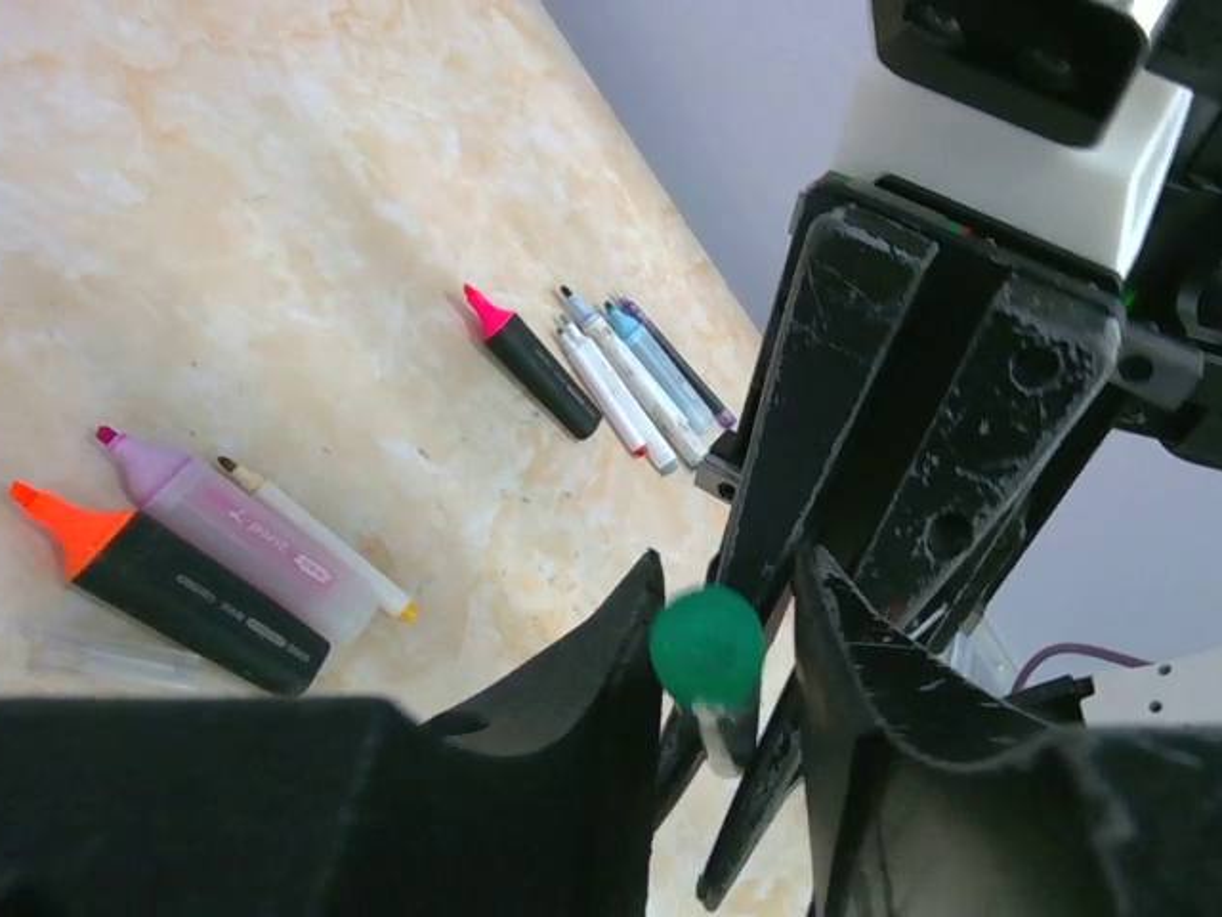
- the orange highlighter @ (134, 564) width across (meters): 0.026
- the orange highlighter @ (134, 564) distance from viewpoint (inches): 9.5
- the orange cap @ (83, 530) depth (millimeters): 237
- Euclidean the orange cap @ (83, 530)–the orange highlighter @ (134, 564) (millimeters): 17
